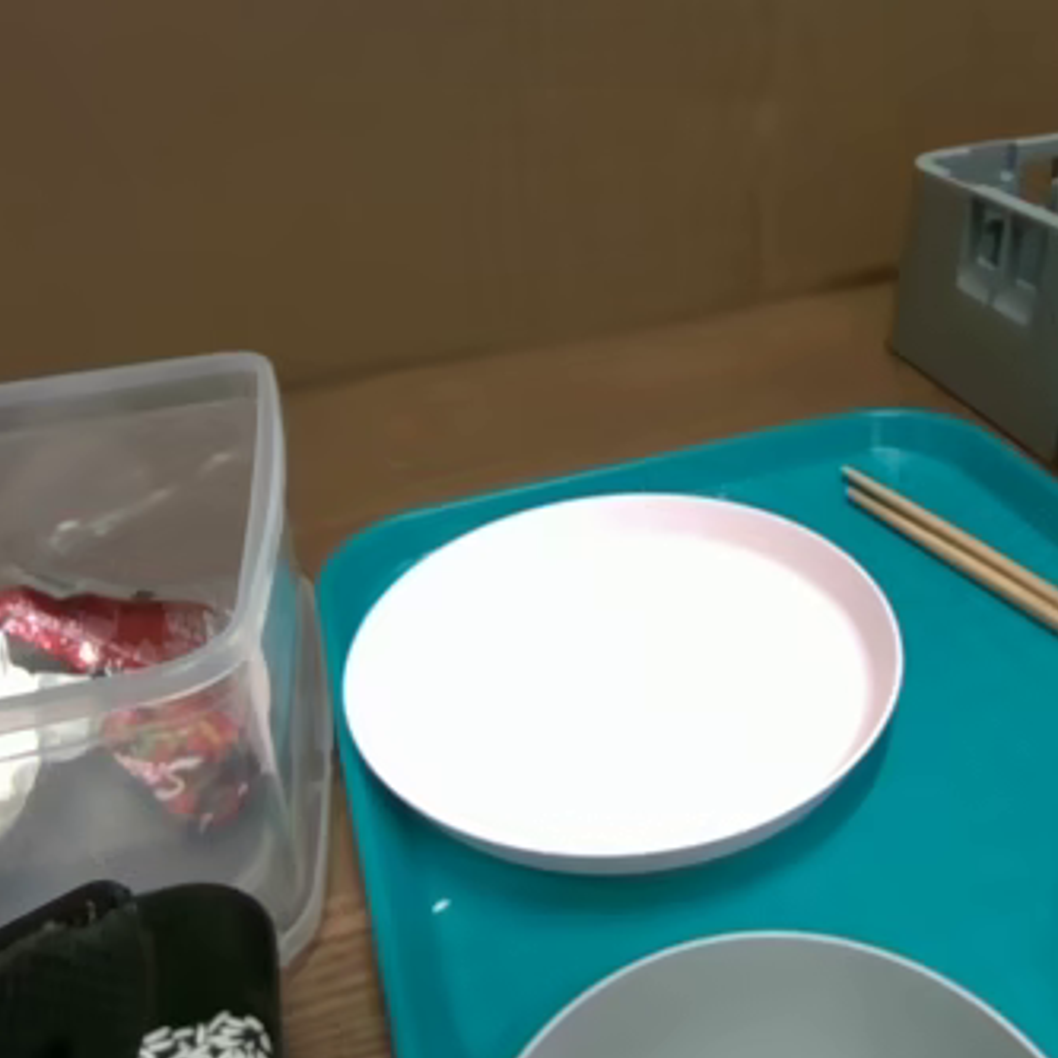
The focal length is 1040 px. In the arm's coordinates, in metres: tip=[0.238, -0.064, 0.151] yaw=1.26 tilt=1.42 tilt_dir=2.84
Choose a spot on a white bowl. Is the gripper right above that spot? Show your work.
White bowl: at (767, 1037)
Going straight down, the gripper lands: below the picture
Offset right in the picture ≈ 0.022 m
Offset up in the picture ≈ 0.071 m
Picture right, in the arm's axes = (cos(yaw), sin(yaw)) = (cos(1.26), sin(1.26)) = (0.306, 0.952)
Picture up, in the arm's axes = (-sin(yaw), cos(yaw)) = (-0.952, 0.306)
Move = offset right × picture right + offset up × picture up = 0.022 × (0.306, 0.952) + 0.071 × (-0.952, 0.306) = (-0.061, 0.043) m
Goal = tip + move = (0.238, -0.064) + (-0.061, 0.043) = (0.177, -0.021) m
Length of the move = √((-0.061)² + 0.043²) = 0.075 m
Lined up (within 0.02 m)? 0.075 ≥ 0.02, so no
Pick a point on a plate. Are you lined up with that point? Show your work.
Plate: at (621, 694)
Going straight down, the gripper lands: below the picture
Offset right in the picture ≈ -0.015 m
Offset up in the picture ≈ 0.210 m
Picture right, in the arm's axes = (cos(yaw), sin(yaw)) = (cos(1.26), sin(1.26)) = (0.306, 0.952)
Picture up, in the arm's axes = (-sin(yaw), cos(yaw)) = (-0.952, 0.306)
Move = offset right × picture right + offset up × picture up = -0.015 × (0.306, 0.952) + 0.210 × (-0.952, 0.306) = (-0.205, 0.050) m
Goal = tip + move = (0.238, -0.064) + (-0.205, 0.050) = (0.033, -0.014) m
Length of the move = √((-0.205)² + 0.050²) = 0.211 m
Lined up (within 0.02 m)? 0.211 ≥ 0.02, so no
